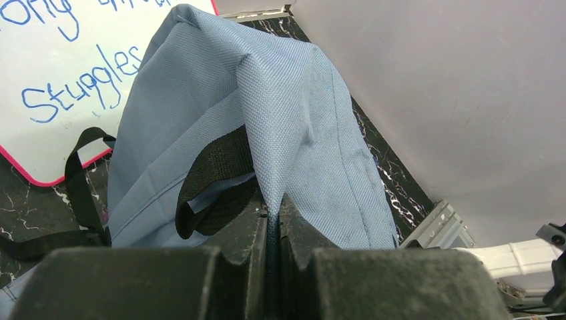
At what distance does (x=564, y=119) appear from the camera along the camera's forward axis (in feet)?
1.764

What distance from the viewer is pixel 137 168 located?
8.84 inches

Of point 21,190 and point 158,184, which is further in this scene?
point 21,190

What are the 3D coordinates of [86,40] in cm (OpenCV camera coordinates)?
(-27.9, -17.9, 41.5)

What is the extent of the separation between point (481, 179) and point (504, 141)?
10.9cm

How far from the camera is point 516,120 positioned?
1.939 ft

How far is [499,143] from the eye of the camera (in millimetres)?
630

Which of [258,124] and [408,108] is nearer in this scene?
[258,124]

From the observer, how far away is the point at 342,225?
158mm

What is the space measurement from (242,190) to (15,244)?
435 millimetres

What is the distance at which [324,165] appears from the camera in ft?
0.536

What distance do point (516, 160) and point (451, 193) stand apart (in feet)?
0.567

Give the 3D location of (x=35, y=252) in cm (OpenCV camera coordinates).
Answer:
(-32.8, 12.1, 38.4)

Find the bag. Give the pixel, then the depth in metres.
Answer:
[280,101], 0.132 metres

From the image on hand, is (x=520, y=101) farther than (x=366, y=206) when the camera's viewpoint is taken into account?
Yes

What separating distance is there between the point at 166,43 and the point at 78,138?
0.354m

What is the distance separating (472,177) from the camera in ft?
2.296

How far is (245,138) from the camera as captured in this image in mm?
132
